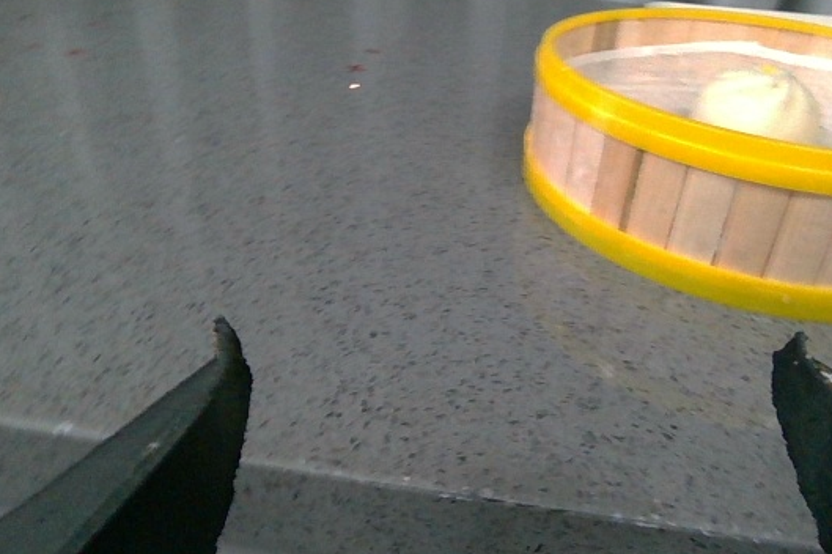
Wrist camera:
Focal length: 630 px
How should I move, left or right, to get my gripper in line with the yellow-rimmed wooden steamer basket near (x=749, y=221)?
Right
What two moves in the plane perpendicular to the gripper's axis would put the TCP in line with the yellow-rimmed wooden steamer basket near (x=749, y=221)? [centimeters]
Right: 9.8 centimeters and down: 3.7 centimeters
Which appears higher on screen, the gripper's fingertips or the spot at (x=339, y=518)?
The gripper's fingertips
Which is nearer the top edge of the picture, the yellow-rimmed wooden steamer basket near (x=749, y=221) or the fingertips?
The yellow-rimmed wooden steamer basket near (x=749, y=221)
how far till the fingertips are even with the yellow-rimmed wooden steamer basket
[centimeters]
11.8 centimeters
